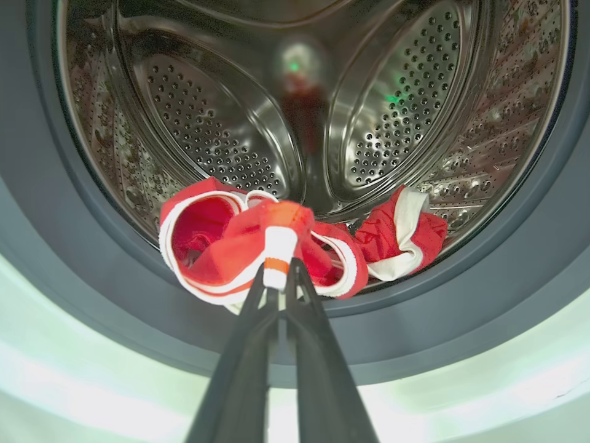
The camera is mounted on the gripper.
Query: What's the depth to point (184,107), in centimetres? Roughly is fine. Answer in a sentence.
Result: From where the picture was taken, point (184,107) is about 32 centimetres away.
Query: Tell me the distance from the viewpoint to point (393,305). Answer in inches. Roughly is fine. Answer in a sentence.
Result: The camera sees point (393,305) at a depth of 9 inches.
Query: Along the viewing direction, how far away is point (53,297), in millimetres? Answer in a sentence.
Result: Measured from the camera, point (53,297) is 140 millimetres away.
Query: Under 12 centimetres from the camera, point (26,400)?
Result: No.
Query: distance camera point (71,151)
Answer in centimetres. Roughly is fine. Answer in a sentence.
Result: Point (71,151) lies at roughly 17 centimetres from the camera.
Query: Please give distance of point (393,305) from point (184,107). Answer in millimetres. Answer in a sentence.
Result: As the crow flies, point (393,305) to point (184,107) is 287 millimetres.
